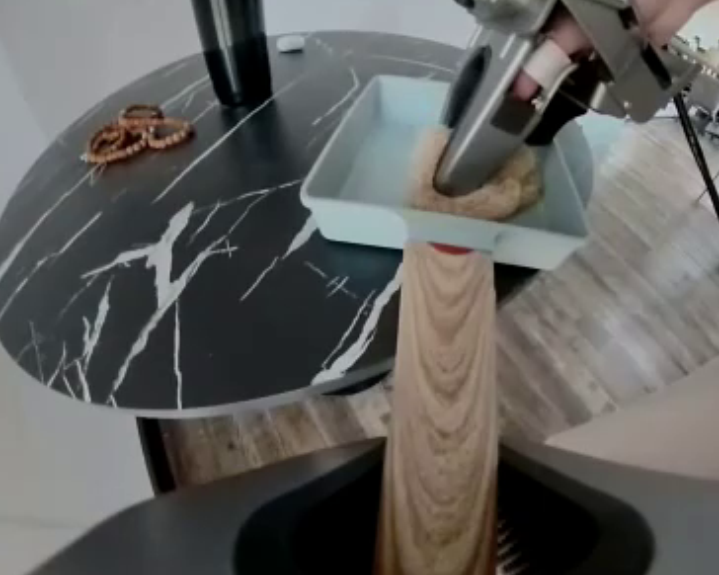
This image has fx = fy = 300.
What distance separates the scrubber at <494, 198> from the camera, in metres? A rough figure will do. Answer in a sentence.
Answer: Relative to the camera, the scrubber at <494, 198> sits at a depth of 0.18 meters.
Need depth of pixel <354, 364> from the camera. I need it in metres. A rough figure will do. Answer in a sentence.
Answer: Along the camera's viewing axis, pixel <354, 364> is 0.14 meters out.
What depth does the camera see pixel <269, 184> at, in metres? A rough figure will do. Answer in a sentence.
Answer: Relative to the camera, pixel <269, 184> sits at a depth of 0.23 meters.
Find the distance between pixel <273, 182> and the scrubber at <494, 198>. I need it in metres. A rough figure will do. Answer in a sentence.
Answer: A straight line from pixel <273, 182> to the scrubber at <494, 198> would be 0.17 meters long.
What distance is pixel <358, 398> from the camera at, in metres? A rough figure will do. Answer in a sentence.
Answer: The estimated depth of pixel <358, 398> from the camera is 0.82 meters.
